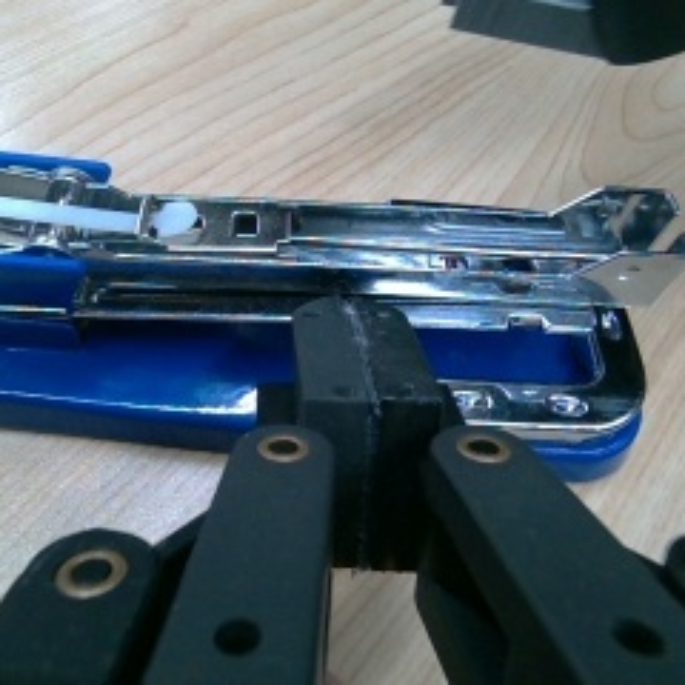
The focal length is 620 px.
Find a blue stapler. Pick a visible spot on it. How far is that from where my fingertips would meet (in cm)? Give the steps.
Where the fingertips would meet: at (338, 353), depth ≈ 11.2 cm
Blue stapler: at (124, 292), depth ≈ 10.6 cm
Ahead = object depth - fingertip depth = 10.6 - 11.2 = -0.6 cm
Right of the fingertips ≈ -3.7 cm
Down from the fingertips ≈ -1.1 cm
Straight-line distance = √(ahead² + right² + down²) = √((-0.6)² + (-3.7)² + (-1.1)²) = 3.9 cm
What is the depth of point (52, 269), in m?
0.099
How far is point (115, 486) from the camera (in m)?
0.111
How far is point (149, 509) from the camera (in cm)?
10.9
